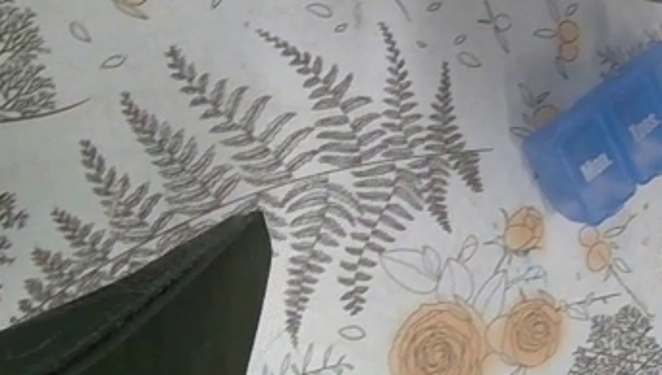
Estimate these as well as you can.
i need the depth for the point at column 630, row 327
About 334 mm from the camera.
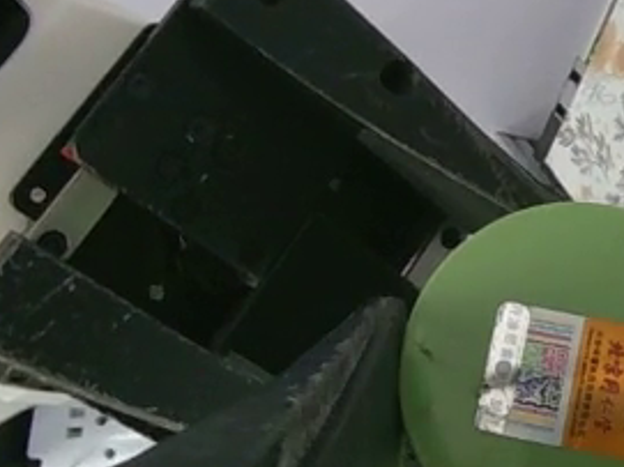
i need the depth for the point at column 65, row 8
About 225 mm from the camera.
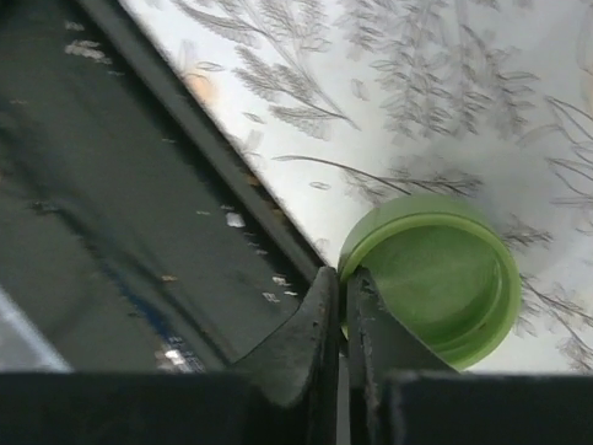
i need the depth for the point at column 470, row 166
About 152 mm from the camera.
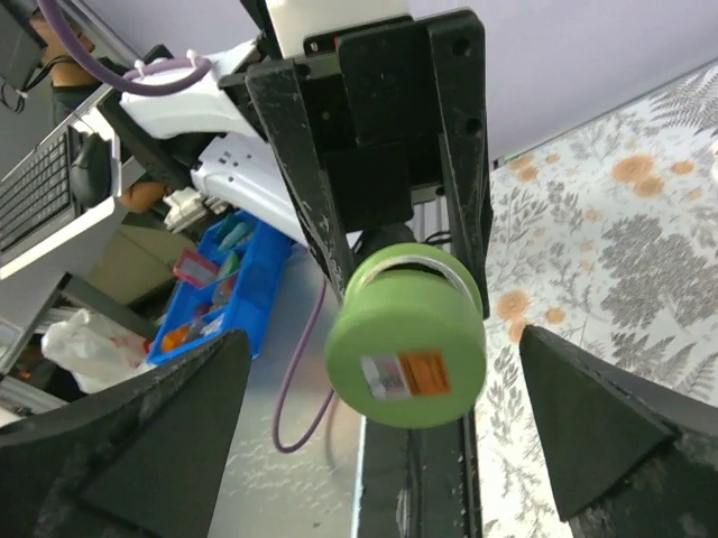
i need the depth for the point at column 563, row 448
About 111 mm from the camera.
